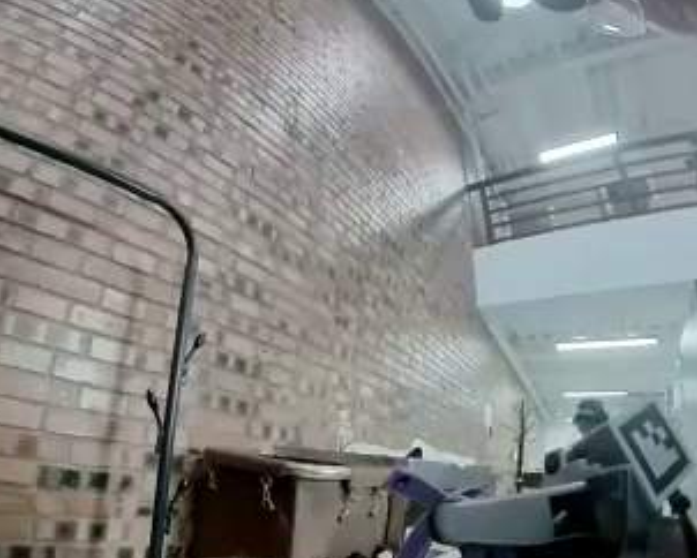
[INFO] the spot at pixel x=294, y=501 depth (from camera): 52.5 cm
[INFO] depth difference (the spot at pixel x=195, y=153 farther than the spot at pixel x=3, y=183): 49.9 cm
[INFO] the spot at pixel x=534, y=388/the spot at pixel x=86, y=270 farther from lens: the spot at pixel x=534, y=388
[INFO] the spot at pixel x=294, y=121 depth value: 159.0 cm
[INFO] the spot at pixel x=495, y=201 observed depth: 433.9 cm
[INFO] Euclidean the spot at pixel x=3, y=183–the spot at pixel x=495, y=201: 454.9 cm
